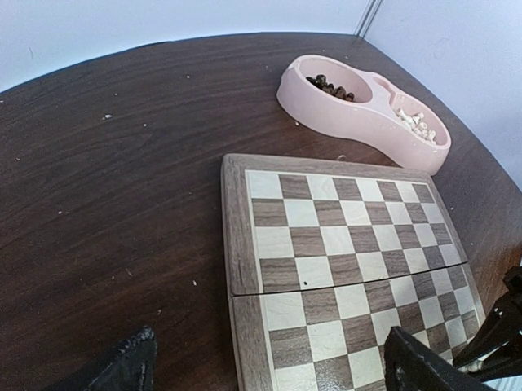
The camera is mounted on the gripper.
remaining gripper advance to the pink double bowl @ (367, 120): 12.3 inches
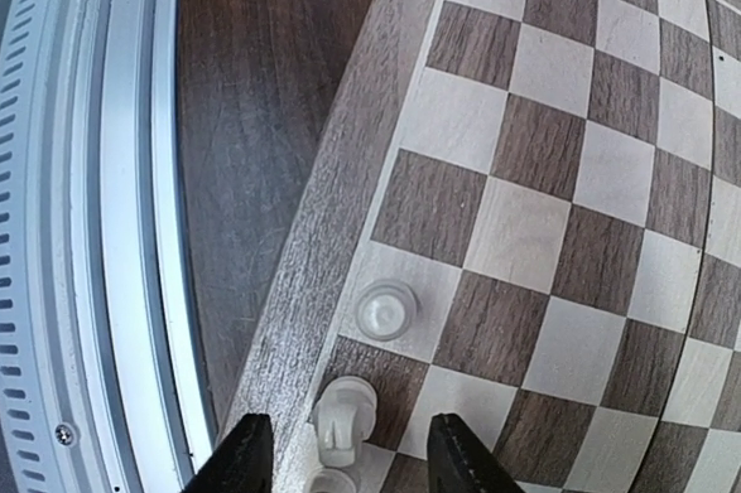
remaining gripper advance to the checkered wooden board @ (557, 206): 2.1 inches
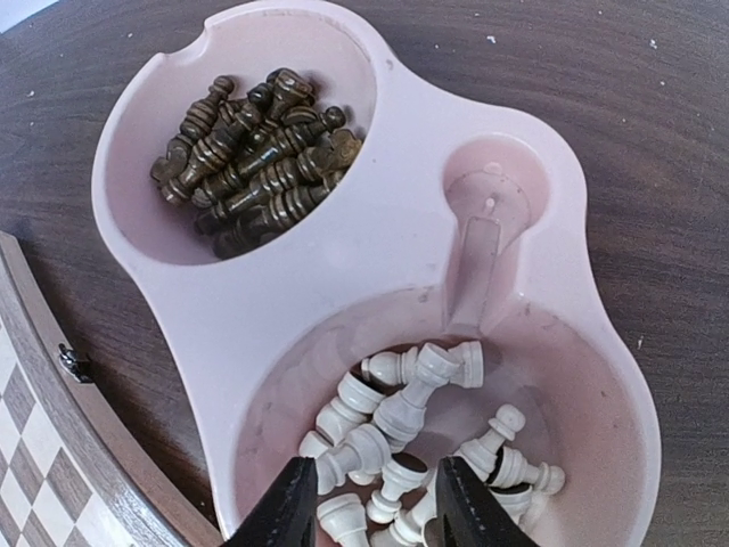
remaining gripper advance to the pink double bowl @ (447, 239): 1.6 inches
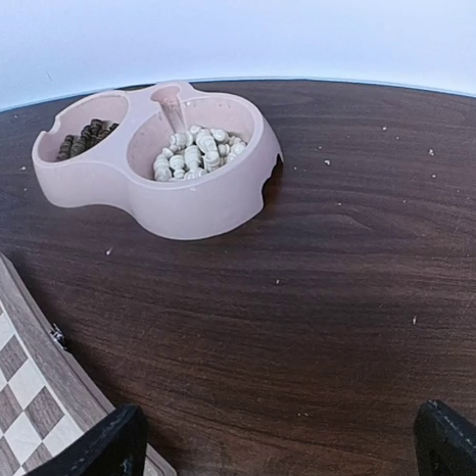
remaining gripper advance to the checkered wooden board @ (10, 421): 2.0 inches
